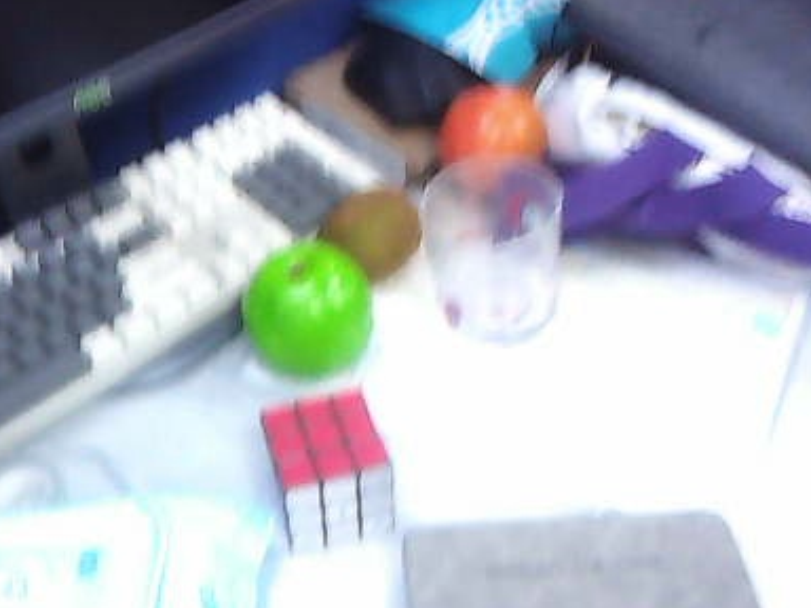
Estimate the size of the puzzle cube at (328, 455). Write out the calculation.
Physical size ≈ 7.8 cm
Edge pixels: (315, 397), (349, 541)
Apparent size = √((349 - 315)² + (541 - 397)²) = 148 px
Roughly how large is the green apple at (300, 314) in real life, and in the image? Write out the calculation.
Physical size ≈ 7.7 cm
Edge pixels: (251, 339), (368, 281)
Apparent size = √((368 - 251)² + (339 - 281)²) = 131 px
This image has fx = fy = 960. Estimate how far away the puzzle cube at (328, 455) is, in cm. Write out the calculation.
Distance = focal length · physical size / apparent size = 960 · 7.8 / 148 = 50.6 cm
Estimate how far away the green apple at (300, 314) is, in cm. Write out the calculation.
Distance = focal length · physical size / apparent size = 960 · 7.7 / 131 = 56.4 cm
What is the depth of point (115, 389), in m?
0.599
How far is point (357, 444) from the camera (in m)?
0.484
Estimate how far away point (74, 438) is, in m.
0.573
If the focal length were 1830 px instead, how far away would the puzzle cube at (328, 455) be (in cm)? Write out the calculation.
Distance = focal length · physical size / apparent size = 1830 · 7.8 / 148 = 96.4 cm
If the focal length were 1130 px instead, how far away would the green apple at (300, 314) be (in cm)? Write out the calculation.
Distance = focal length · physical size / apparent size = 1130 · 7.7 / 131 = 66.4 cm
